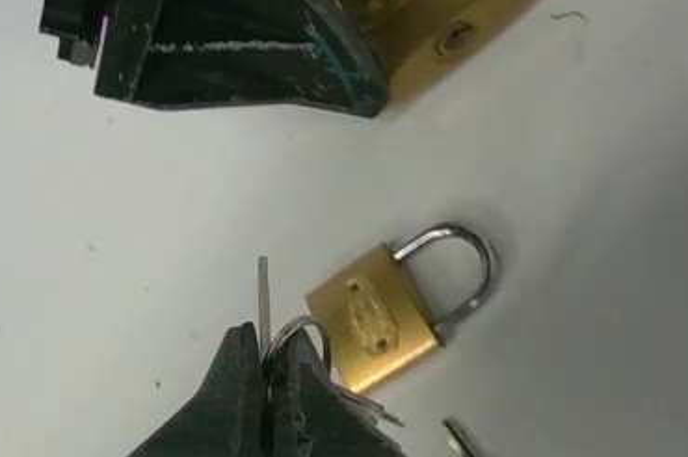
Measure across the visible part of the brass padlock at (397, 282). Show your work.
Real size: about 3.6 cm
Opposite edges: (376, 247), (438, 346)
Size in the image = sqrt((438 - 376)^2 + (346 - 247)^2) = 117 px
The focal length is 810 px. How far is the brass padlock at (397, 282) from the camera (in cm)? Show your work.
Distance = focal length * real size / size in the image = 810 * 3.6 / 117 = 24.9 cm
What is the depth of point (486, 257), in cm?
23.3
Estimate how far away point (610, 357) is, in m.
0.21
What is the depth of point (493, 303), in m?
0.23
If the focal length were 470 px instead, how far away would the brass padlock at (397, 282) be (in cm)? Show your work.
Distance = focal length * real size / size in the image = 470 * 3.6 / 117 = 14.5 cm
